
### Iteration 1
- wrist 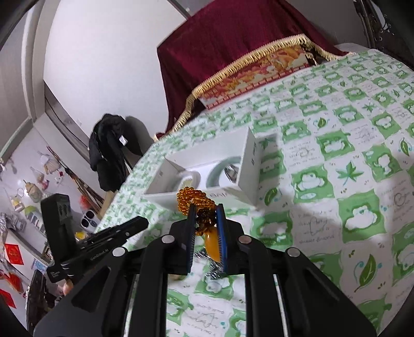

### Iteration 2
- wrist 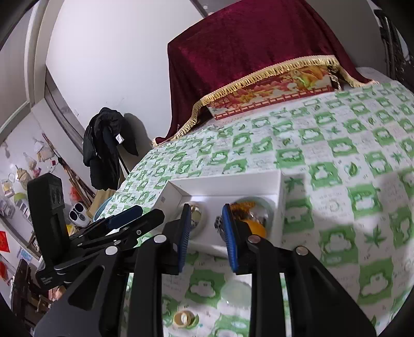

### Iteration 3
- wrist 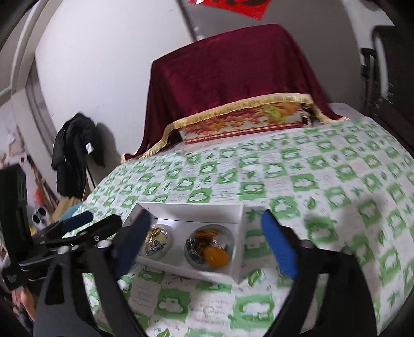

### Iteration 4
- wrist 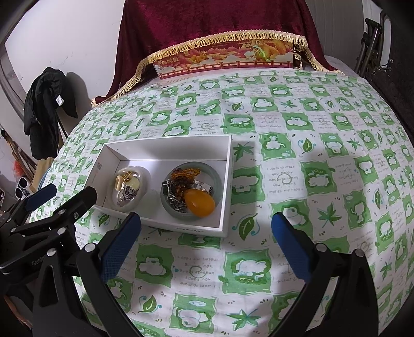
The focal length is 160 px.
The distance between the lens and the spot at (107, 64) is 56.6 centimetres.
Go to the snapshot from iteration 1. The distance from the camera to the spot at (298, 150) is 17.7 centimetres.
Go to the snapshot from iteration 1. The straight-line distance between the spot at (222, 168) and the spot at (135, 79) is 89.1 centimetres.
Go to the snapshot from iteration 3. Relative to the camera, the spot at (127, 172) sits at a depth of 50.4 centimetres.
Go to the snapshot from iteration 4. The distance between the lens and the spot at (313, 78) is 26.3 centimetres.
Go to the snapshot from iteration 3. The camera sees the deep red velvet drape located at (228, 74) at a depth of 37.4 centimetres.
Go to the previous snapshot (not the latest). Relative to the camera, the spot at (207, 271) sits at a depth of 17.1 centimetres.
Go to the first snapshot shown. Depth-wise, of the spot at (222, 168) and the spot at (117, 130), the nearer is the spot at (222, 168).
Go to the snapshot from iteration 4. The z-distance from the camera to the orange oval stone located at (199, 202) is 15.1 centimetres.
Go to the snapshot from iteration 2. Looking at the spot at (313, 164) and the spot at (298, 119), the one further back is the spot at (298, 119).
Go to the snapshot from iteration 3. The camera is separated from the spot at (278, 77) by 33.4 centimetres.
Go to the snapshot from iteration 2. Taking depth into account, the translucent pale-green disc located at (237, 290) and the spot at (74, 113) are 196.9 centimetres apart.
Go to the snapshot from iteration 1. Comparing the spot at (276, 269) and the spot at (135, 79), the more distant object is the spot at (135, 79).
